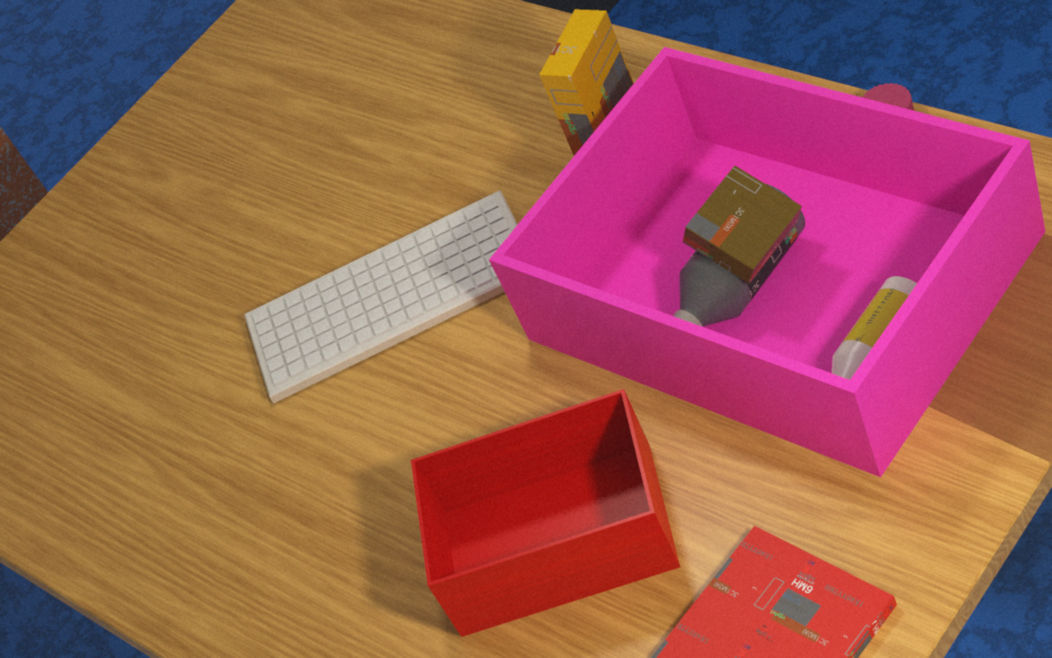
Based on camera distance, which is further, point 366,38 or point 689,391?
point 366,38

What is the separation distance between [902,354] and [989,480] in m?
0.129

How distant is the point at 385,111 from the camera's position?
2.147m

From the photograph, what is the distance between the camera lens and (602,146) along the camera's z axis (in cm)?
182.9

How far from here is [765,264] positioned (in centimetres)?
175.2

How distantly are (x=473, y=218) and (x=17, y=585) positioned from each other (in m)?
1.329

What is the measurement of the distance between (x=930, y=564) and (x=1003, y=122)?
1503 mm

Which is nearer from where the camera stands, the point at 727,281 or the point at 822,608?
the point at 822,608

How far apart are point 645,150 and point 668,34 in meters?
1.442

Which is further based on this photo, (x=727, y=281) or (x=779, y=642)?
(x=727, y=281)

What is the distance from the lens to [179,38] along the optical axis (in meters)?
3.753

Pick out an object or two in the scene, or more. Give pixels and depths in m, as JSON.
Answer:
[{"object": "keyboard", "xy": [380, 298], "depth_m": 1.932}]

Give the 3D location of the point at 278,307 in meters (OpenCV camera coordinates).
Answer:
(-0.259, -0.023, 1.968)

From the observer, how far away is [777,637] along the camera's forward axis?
1528mm

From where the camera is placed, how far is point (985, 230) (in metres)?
1.627

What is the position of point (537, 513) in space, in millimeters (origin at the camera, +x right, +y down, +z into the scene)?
(10, 167, 1703)

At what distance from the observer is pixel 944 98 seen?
9.744 feet

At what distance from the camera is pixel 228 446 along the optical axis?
1.886 metres
